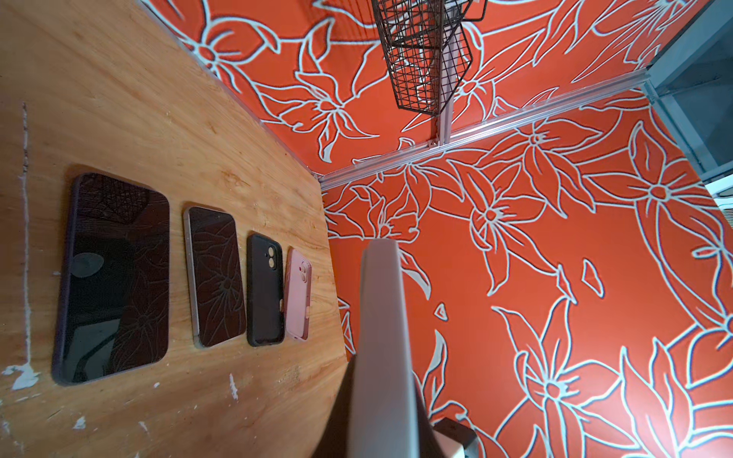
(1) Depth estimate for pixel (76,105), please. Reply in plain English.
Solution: Close to 21.5 cm.
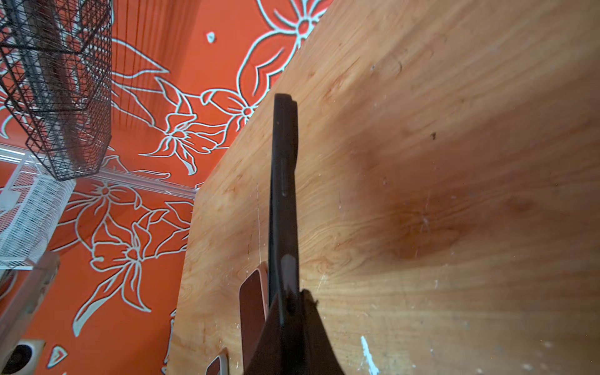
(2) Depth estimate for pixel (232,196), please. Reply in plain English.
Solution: Close to 48.4 cm.
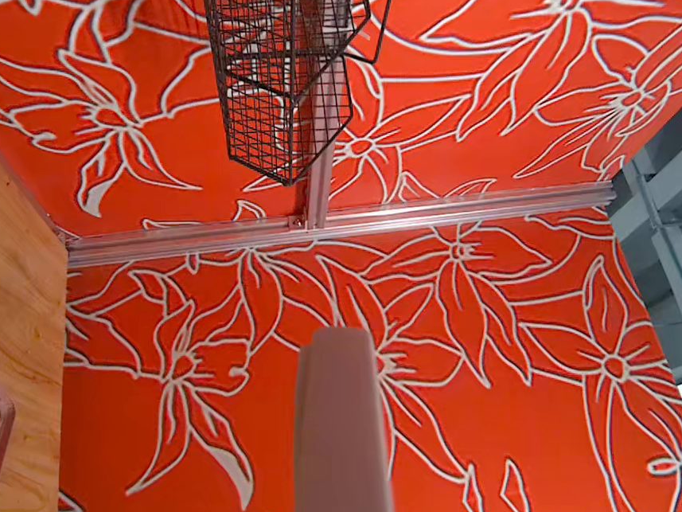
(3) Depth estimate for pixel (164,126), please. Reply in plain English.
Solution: Close to 66.8 cm.
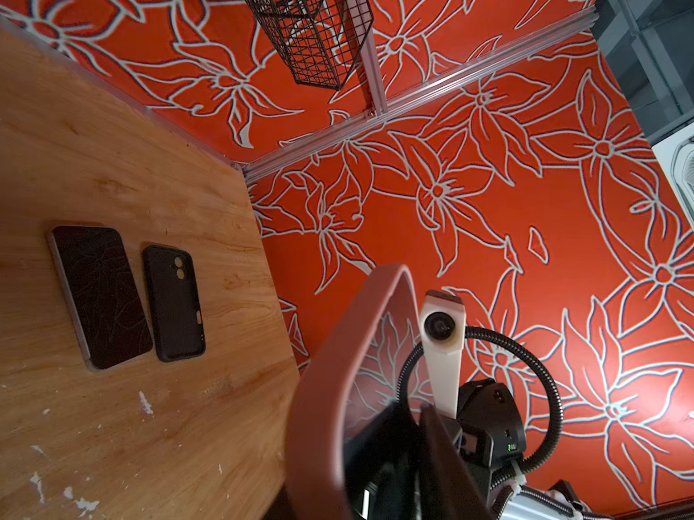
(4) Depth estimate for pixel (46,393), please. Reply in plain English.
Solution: Close to 28.6 cm.
